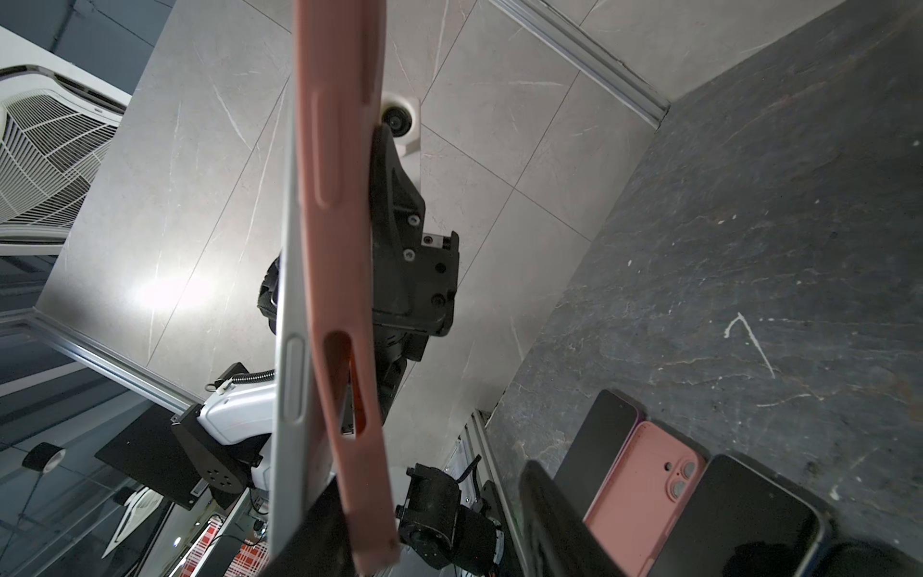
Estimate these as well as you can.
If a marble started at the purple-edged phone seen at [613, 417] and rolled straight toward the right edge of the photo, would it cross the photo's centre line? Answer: no
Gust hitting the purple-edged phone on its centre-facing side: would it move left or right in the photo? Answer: right
